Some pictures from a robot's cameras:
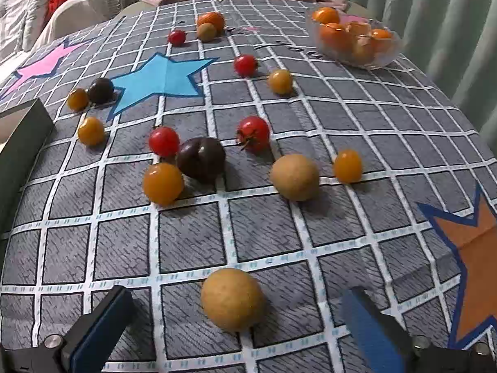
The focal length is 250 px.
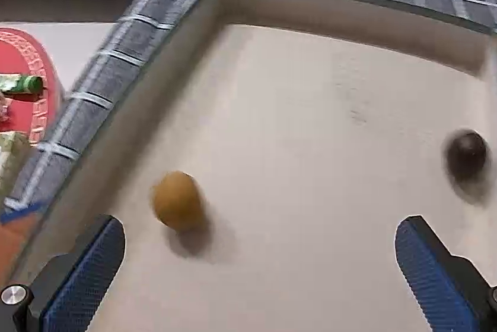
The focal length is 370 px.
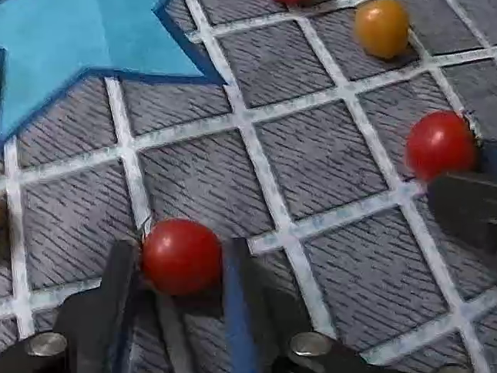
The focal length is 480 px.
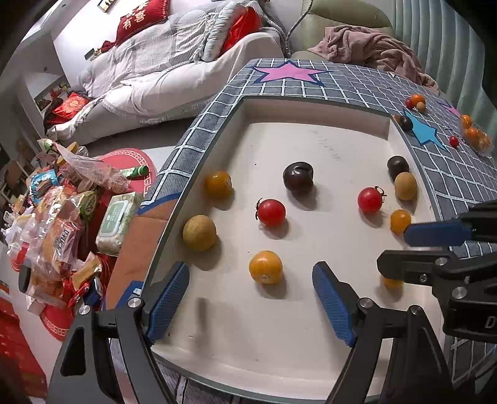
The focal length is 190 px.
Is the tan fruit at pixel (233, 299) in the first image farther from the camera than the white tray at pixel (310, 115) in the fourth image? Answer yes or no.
no
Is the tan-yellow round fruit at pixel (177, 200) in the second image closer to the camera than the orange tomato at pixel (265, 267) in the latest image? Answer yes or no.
no
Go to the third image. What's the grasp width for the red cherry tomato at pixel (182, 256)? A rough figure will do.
2 cm
